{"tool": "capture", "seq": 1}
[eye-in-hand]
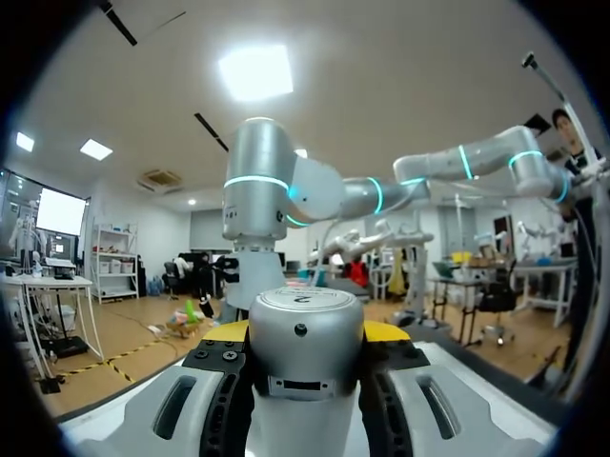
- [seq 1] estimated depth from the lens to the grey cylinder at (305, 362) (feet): 0.2
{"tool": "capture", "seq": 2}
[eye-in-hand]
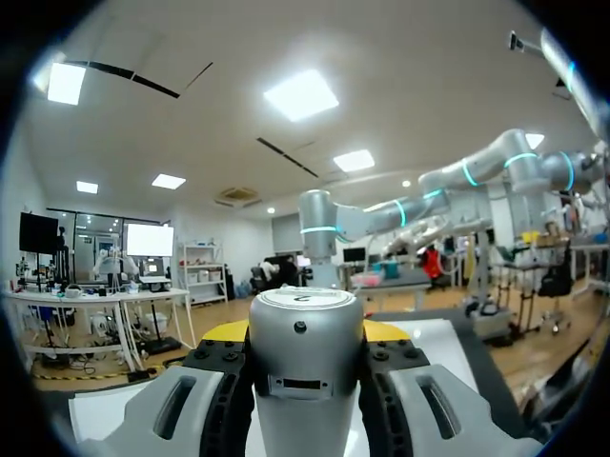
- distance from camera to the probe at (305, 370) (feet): 0.2
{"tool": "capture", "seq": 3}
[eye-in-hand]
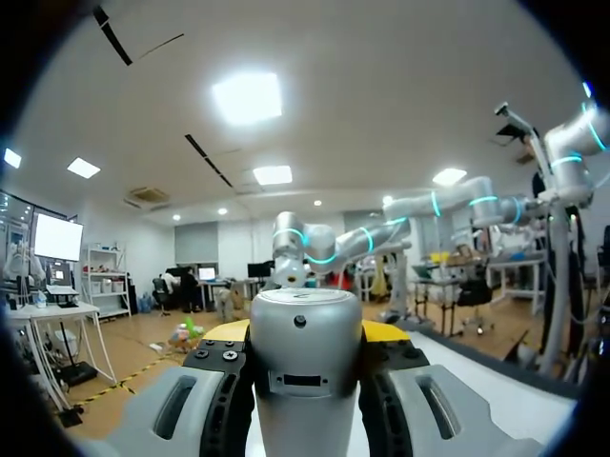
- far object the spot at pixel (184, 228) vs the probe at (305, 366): spot at pixel (184, 228)
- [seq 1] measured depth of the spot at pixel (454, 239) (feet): 13.6
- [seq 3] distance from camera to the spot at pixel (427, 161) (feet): 9.9
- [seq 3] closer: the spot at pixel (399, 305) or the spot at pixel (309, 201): spot at pixel (399, 305)
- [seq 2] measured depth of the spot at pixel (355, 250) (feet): 16.0
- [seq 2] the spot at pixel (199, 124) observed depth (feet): 6.2
